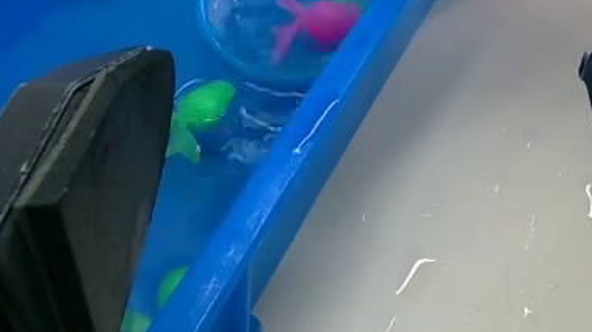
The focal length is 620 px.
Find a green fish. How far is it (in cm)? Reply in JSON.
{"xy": [201, 108], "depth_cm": 22.0}
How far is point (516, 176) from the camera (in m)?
0.244
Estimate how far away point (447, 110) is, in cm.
26.2
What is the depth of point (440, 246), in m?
0.221
